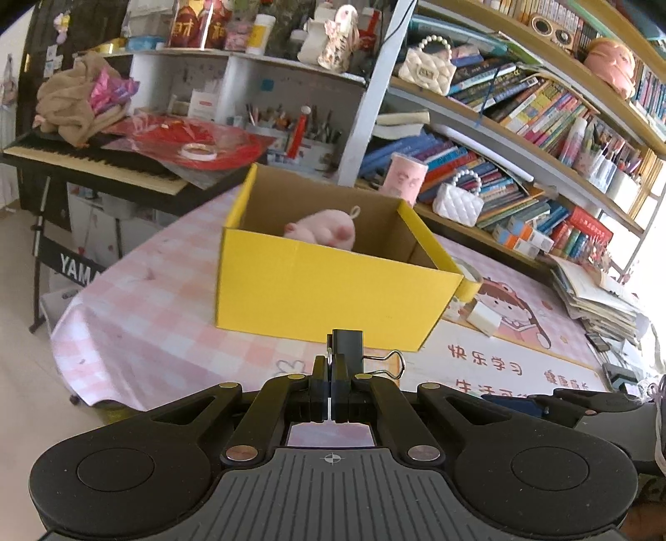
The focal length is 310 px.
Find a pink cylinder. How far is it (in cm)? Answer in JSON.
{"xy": [406, 175], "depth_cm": 59.9}
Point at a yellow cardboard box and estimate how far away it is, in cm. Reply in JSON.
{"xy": [391, 288], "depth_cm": 30.0}
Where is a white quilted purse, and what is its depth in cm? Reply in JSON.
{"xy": [454, 203], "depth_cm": 73.3}
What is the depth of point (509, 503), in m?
0.040
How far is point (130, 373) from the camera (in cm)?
29.9
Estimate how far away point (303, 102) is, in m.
0.896
